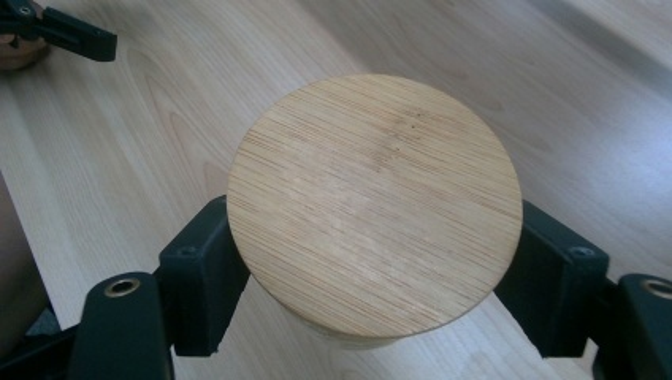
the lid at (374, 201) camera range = 0.077 metres
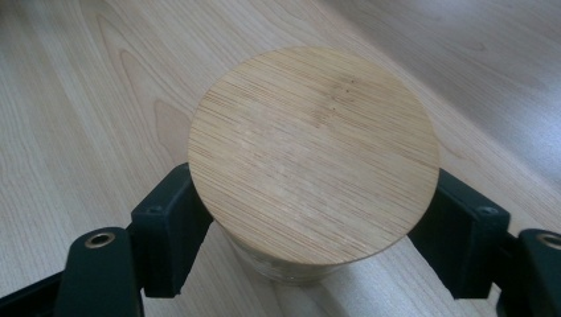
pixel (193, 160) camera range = 0.076 metres
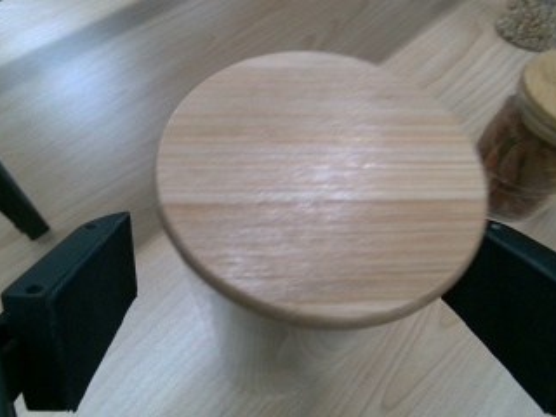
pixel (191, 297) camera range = 0.254 metres
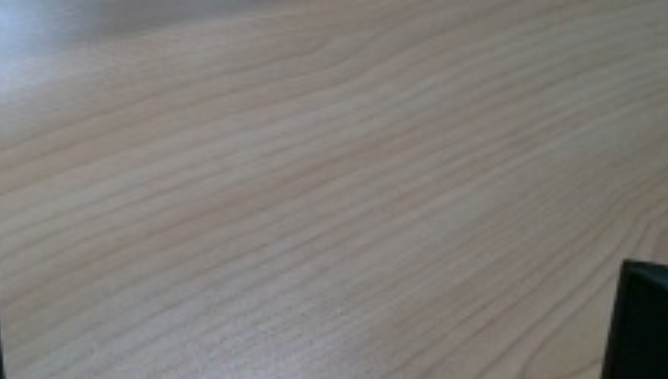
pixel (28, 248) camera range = 0.161 metres
